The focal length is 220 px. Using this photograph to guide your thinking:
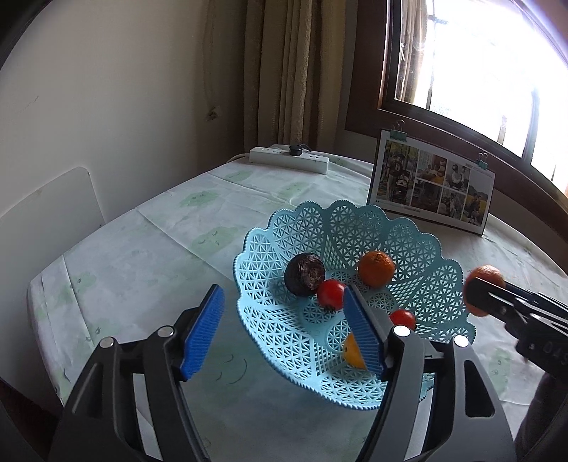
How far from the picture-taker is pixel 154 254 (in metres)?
0.234

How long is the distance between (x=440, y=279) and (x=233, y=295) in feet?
0.695

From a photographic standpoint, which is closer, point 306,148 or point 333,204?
point 333,204

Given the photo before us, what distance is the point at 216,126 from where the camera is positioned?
2.347 feet

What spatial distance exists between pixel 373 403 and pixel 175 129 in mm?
772

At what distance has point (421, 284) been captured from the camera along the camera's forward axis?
19.4 centimetres

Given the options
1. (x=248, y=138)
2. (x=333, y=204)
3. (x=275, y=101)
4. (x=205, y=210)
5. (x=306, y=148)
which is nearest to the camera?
(x=333, y=204)

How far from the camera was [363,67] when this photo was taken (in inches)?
23.52

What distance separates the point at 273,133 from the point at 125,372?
83.6 centimetres

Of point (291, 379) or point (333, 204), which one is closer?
point (291, 379)

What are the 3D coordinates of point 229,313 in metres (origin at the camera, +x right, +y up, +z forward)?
(-0.047, -0.073, 0.185)

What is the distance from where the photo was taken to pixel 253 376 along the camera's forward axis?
0.459 feet

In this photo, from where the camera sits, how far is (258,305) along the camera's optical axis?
162mm

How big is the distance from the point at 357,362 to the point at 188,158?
2.494 ft

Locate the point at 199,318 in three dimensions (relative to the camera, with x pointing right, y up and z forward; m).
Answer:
(-0.034, -0.035, 0.081)

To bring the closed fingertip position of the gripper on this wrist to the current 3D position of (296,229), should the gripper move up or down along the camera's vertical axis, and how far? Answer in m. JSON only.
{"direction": "up", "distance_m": 0.039}

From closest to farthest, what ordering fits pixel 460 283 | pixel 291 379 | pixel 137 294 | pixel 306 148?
pixel 291 379
pixel 460 283
pixel 137 294
pixel 306 148

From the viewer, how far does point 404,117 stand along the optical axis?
2.041 feet

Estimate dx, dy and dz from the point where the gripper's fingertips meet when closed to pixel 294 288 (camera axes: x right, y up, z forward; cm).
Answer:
(1.1, -1.4, 5.9)

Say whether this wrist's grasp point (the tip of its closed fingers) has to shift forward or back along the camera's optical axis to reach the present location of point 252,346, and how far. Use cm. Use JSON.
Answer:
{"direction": "forward", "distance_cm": 3.1}

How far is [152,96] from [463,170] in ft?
2.634

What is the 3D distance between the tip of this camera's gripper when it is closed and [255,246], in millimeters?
70

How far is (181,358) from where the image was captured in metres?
0.062

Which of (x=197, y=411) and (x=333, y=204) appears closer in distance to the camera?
(x=197, y=411)

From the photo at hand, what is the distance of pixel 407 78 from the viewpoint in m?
0.644

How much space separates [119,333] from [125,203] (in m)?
0.547

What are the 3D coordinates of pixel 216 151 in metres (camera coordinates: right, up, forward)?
(-0.252, 0.313, 0.770)
